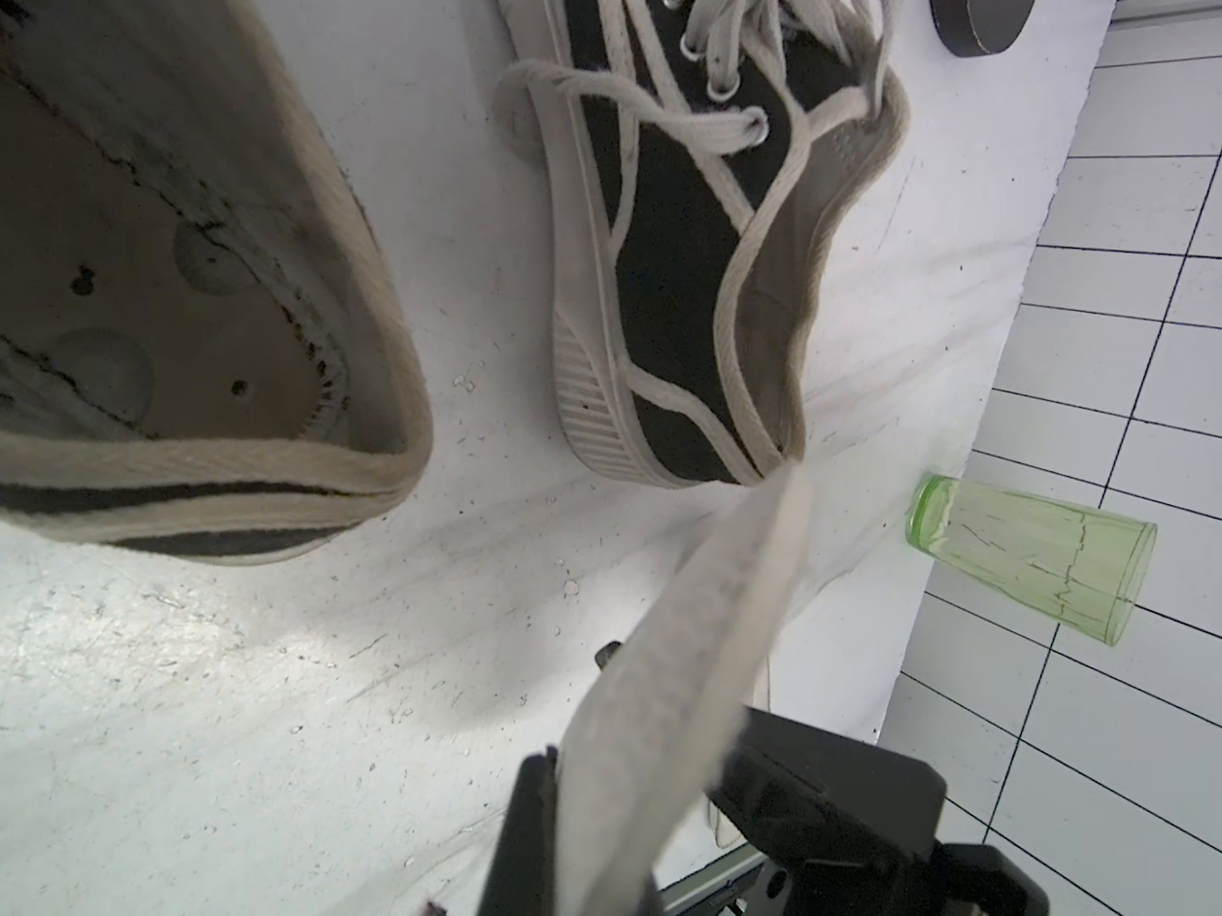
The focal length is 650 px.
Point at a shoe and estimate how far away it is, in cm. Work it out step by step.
Location: (697, 25)
Endpoints: (547, 163), (904, 124)
Span in the image = √((904 − 547)² + (163 − 124)²) = 359 px
Physical span ≈ 10.0 cm
Distance = focal length × physical span ÷ span in the image = 650 × 10.0 ÷ 359 = 18.1 cm
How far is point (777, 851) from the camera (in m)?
0.169
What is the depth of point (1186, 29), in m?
0.576
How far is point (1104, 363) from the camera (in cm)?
57.4
